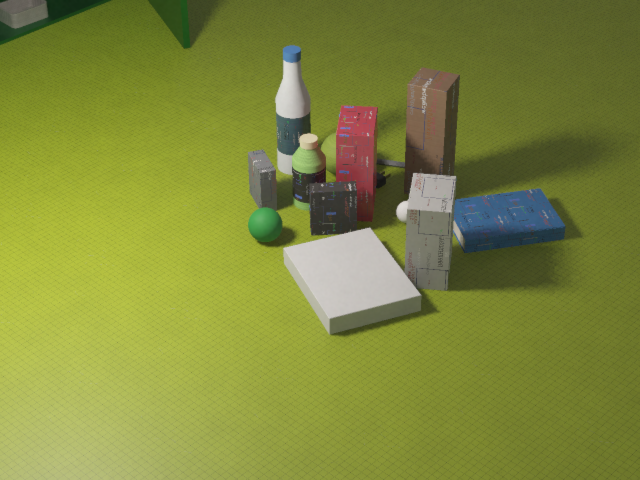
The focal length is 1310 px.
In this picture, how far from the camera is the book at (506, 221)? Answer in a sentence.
The distance from the camera to the book at (506, 221) is 2.14 m.
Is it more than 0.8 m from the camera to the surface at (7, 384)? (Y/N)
Y
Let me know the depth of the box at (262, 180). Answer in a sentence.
Relative to the camera, the box at (262, 180) sits at a depth of 2.17 m.
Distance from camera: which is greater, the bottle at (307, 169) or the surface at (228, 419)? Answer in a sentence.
Depth comparison of the bottle at (307, 169) and the surface at (228, 419): the farther is the bottle at (307, 169).
